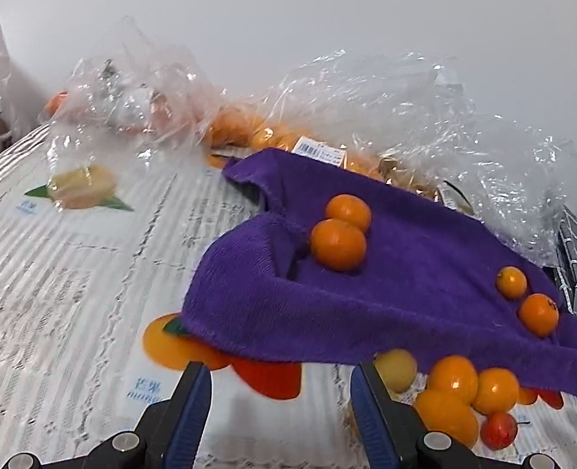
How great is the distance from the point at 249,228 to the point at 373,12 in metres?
0.408

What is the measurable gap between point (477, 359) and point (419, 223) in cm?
19.9

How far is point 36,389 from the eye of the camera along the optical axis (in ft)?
0.394

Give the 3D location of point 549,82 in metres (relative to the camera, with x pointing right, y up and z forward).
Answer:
(0.451, 0.281, 0.482)

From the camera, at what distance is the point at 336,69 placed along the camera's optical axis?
0.430 metres

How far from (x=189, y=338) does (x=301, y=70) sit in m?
0.370

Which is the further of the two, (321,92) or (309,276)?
(321,92)

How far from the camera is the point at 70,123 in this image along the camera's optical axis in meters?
0.249

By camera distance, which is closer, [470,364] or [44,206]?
[470,364]

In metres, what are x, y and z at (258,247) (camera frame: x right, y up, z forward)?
(-0.016, -0.007, 0.196)

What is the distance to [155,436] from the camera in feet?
0.237

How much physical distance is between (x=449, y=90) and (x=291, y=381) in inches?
19.27

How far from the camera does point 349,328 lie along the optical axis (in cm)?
18.7

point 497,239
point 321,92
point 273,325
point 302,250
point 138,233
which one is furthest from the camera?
point 321,92

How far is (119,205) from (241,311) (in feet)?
0.467

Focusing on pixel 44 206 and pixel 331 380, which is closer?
pixel 331 380

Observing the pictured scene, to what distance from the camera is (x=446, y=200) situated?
425 mm

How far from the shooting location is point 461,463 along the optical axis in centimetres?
6.2

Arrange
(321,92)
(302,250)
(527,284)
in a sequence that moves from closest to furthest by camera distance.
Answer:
(302,250)
(527,284)
(321,92)

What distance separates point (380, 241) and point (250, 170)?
13.3 cm

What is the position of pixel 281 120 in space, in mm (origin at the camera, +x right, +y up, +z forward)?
(-8, 137, 430)

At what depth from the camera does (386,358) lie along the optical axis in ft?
0.614

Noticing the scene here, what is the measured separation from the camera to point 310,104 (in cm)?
43.8
